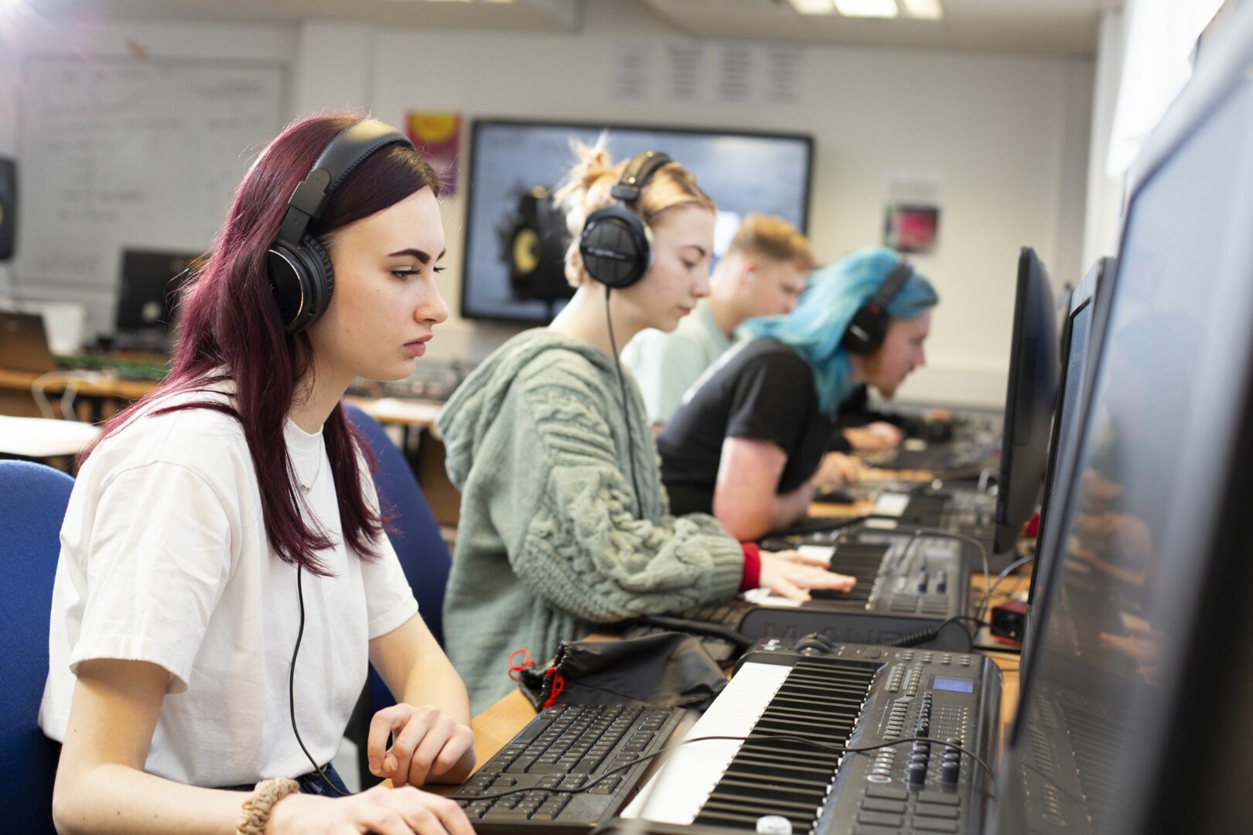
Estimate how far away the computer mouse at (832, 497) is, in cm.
262.5
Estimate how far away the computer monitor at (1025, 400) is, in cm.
133.2
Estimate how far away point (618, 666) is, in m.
1.135
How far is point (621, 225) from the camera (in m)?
1.641
